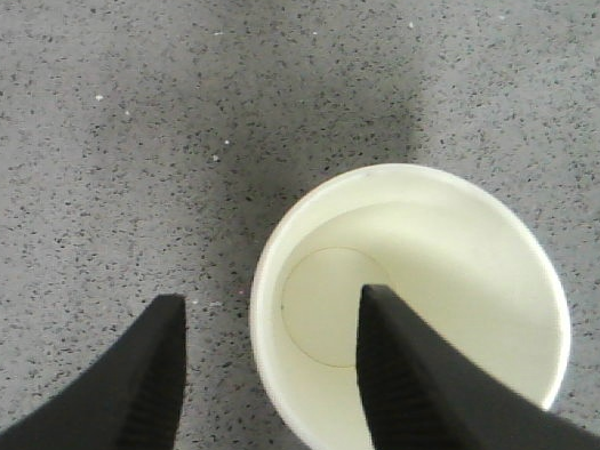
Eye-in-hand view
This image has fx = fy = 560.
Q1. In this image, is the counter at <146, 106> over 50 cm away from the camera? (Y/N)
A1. N

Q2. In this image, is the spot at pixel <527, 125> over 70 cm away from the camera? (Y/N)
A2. N

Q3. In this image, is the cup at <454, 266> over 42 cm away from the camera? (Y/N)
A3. N

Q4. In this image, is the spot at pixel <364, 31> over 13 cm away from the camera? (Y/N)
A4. Y

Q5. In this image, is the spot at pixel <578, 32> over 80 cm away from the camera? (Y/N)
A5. N

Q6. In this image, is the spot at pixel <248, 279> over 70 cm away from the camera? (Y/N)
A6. N

